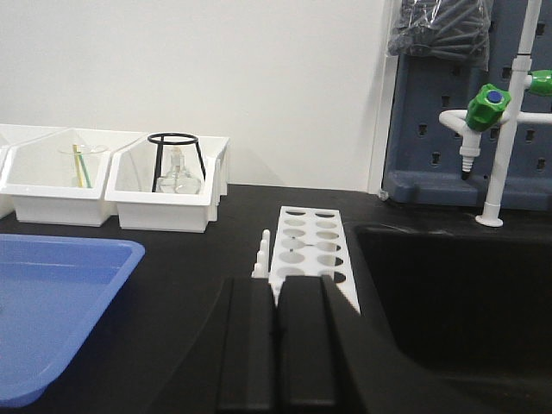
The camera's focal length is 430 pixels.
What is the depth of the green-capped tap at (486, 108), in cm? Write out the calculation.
Actual span ≈ 3.8 cm
Edge pixels: (471, 100), (500, 116)
Span in the image = √((500 - 471)² + (116 - 100)²) = 33 px
Depth = focal length × actual span / span in the image = 430 × 3.8 / 33 = 49.5 cm
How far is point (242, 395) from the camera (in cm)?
7.3
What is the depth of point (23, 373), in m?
0.36
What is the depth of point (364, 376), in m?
0.07
